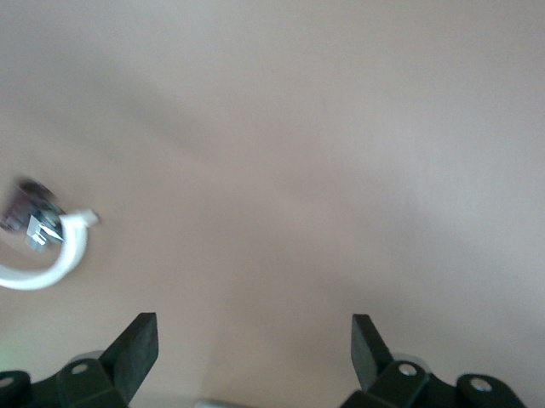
1. sideways and vertical correction to aim the gripper at the white curved clip seen at <74, 223>? Answer in cm.
23.0 left, 2.4 up
2. How far must you still advance to be level with the white curved clip seen at <74, 223>? Answer in cm. Just the number.
23.0
